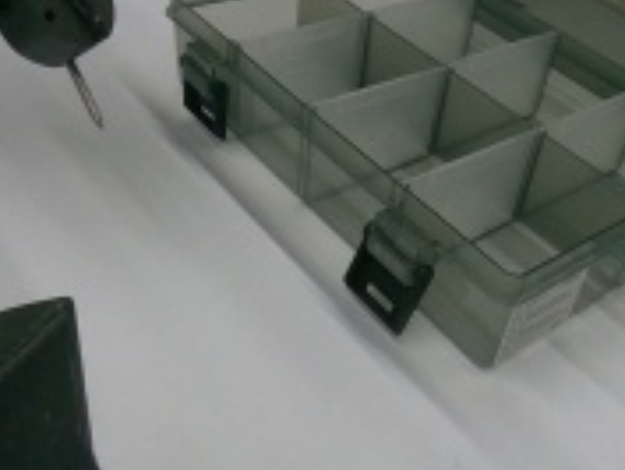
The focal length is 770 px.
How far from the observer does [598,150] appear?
0.953ft

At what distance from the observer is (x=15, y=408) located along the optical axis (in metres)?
0.073

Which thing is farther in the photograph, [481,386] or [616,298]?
[616,298]

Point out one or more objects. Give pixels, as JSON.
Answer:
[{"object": "small screw", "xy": [82, 93]}]

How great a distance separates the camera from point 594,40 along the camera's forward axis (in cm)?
39.6

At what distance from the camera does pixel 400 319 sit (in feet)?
0.755

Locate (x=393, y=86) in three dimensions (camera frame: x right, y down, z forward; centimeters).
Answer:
(3.0, -5.2, 27.5)

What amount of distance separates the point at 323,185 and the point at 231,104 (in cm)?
5.5

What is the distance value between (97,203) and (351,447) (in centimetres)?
13.1

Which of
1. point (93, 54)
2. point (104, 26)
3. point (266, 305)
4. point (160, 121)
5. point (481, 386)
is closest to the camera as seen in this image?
point (104, 26)

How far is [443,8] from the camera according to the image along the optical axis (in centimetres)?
33.9

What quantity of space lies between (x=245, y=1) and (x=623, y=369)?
21.5cm

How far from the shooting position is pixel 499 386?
225 millimetres

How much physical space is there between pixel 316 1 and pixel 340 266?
0.457ft

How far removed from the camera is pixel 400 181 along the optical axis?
0.744ft

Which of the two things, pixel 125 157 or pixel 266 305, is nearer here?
pixel 266 305

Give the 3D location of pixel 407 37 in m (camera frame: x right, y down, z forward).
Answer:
(0.042, -0.086, 0.336)

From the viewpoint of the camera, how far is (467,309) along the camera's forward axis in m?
0.222
